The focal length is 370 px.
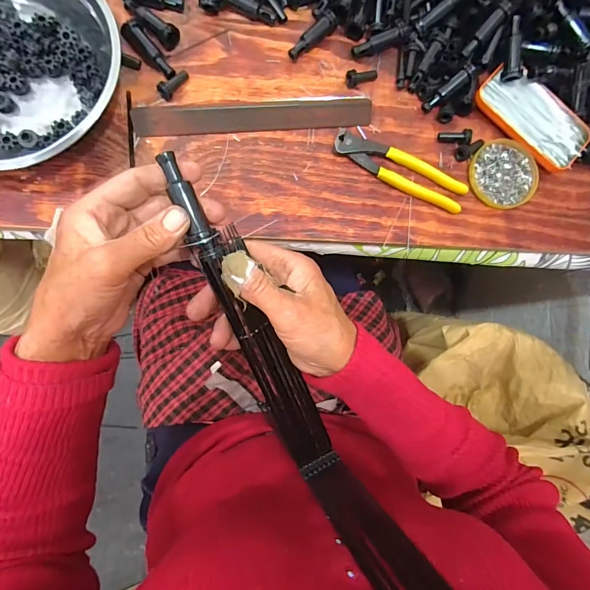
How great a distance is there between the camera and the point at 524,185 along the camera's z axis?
0.449 meters

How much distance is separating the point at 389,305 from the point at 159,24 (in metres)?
1.020

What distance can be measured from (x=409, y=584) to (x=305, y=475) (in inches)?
5.66

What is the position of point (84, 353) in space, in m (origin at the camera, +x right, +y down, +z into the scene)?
(-0.147, 0.041, 0.261)

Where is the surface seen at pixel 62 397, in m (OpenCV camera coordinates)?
(-0.161, 0.071, 0.259)

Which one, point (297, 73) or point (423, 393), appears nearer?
point (423, 393)

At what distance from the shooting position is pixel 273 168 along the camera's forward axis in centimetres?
42.2

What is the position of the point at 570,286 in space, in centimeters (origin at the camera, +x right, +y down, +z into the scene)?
(57.9, -1.9, 75.9)

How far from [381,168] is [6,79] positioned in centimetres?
41.4

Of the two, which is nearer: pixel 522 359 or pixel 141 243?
pixel 141 243

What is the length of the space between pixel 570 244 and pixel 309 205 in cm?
33.3

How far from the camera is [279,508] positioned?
284mm

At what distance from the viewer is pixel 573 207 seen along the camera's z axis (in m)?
0.464

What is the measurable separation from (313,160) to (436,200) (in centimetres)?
15.3

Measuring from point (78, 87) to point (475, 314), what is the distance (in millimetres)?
1083

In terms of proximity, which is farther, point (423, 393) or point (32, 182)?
point (32, 182)

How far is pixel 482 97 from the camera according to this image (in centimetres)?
44.4

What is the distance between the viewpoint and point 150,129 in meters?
0.408

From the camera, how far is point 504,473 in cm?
30.8

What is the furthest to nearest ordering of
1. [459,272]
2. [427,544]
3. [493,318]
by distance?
[459,272]
[493,318]
[427,544]

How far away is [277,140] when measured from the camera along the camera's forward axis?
42.7 cm

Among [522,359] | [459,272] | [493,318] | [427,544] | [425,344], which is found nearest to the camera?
[427,544]

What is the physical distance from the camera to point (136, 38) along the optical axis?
412mm
